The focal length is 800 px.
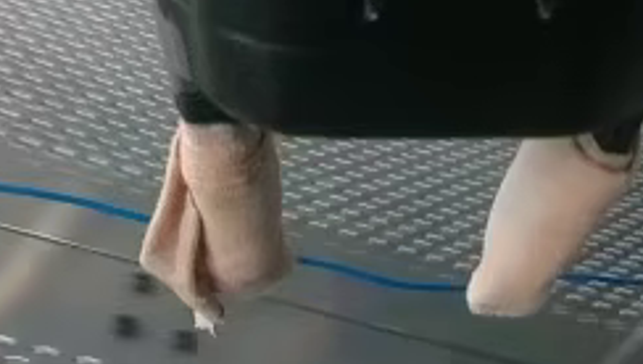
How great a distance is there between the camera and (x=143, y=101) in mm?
544

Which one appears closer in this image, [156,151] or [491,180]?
[156,151]

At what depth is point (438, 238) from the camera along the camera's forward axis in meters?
0.53

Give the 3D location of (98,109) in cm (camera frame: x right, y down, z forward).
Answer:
(-14.3, -4.7, 52.4)

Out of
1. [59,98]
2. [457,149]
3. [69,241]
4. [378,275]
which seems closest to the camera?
[69,241]

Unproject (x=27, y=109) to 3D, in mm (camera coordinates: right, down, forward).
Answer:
(-182, -45, 504)

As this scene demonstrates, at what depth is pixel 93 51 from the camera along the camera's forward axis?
57.0 centimetres

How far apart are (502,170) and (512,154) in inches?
1.10

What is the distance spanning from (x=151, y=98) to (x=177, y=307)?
0.18m

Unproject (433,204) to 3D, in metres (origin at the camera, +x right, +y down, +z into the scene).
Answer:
(0.078, 0.016, 0.554)

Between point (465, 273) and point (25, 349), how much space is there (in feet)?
0.88

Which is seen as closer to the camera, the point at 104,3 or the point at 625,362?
the point at 625,362

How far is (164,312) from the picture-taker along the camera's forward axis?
0.42m

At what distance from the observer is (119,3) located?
624mm

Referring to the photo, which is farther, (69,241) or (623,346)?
(623,346)

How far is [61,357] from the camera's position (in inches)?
14.99

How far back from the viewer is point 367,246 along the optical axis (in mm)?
502

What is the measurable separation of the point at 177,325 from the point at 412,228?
0.18 metres

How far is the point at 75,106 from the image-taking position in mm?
520

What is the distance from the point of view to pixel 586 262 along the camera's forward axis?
1.824 ft

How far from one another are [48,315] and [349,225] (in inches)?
7.65

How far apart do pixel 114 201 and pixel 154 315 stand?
0.276ft

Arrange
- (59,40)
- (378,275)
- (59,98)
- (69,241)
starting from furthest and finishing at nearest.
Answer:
(59,40) → (59,98) → (378,275) → (69,241)
